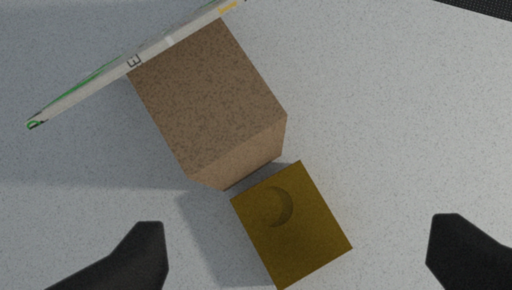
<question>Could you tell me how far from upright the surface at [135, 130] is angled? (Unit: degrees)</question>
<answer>Approx. 90°.</answer>
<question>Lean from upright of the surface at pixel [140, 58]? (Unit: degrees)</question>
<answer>Approx. 54°.</answer>
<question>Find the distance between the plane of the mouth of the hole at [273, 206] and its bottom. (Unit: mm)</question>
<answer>Approx. 5 millimeters.</answer>
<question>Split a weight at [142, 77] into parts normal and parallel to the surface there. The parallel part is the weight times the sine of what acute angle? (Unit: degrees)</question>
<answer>Approx. 0°.</answer>
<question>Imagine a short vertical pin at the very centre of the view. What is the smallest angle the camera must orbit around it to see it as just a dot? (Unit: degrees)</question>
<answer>Approx. 12°.</answer>
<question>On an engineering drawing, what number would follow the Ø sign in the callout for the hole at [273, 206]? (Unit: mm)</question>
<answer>Approx. 35 millimeters.</answer>
